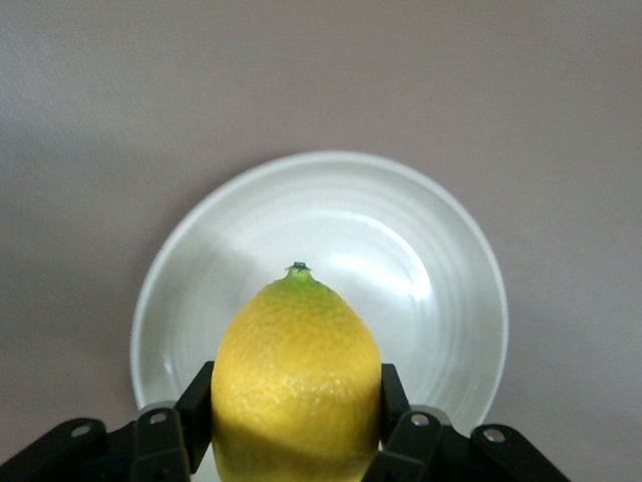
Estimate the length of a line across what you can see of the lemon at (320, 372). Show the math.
Real size: about 5.6 cm
Edges: (213, 372), (380, 372)
Size in pixels = 380 - 213 = 167 px
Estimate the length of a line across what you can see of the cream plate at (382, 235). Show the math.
Real size: about 19.3 cm
Edges: (149, 271), (506, 301)
Size in pixels = sqrt((506 - 149)^2 + (301 - 271)^2) = 358 px
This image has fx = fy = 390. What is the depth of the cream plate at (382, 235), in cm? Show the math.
Distance = focal length * real size / size in pixels = 390 * 19.3 / 358 = 21.0 cm
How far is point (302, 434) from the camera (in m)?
0.109
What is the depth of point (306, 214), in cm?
20.3
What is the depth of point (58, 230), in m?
0.190
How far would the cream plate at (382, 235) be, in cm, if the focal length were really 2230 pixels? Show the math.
Distance = focal length * real size / size in pixels = 2230 * 19.3 / 358 = 120.2 cm
